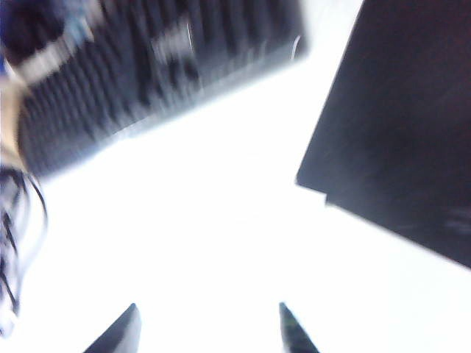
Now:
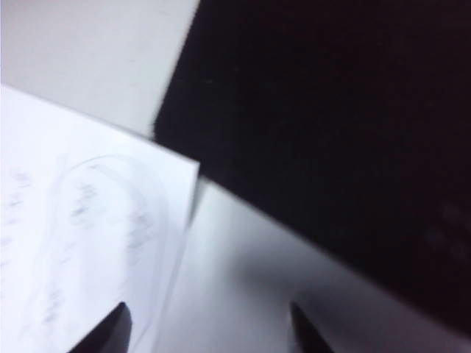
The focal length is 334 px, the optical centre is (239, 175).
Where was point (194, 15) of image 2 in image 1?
[323, 118]
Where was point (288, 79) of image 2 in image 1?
[380, 149]
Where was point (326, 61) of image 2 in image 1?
[401, 139]
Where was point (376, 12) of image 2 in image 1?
[426, 114]
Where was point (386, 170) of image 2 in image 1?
[440, 194]
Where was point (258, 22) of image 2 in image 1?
[361, 121]
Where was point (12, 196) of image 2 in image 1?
[205, 224]
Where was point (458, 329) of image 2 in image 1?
out of view
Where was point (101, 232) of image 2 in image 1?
[265, 241]
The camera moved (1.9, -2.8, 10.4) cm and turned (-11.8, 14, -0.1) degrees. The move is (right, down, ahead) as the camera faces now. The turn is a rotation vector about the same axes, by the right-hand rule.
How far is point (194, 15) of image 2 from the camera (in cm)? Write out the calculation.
Same point in image 1: (323, 118)
Lens distortion: small
With the camera's turn undone = (323, 118) rotated by (11.8, -14, 0.1) degrees = (242, 46)
Disparity in x = 242 - 194 = 48 px
Pixels from centre = 242 - 239 = 3 px
Depth = (focal length * move right - pixels from centre * move ahead) / disparity = (334 * 1.9 - 3 * 10.4) / 48 = (634.6 - 31.2) / 48 = 603.4 / 48 = 12.6 cm
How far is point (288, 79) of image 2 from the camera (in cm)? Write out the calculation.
Same point in image 1: (380, 149)
Lens distortion: small
With the camera's turn undone = (380, 149) rotated by (11.8, -14, 0.1) degrees = (294, 82)
Disparity in x = 294 - 288 = 6 px, too small to triangulate
Depth ≈ 11.1 cm
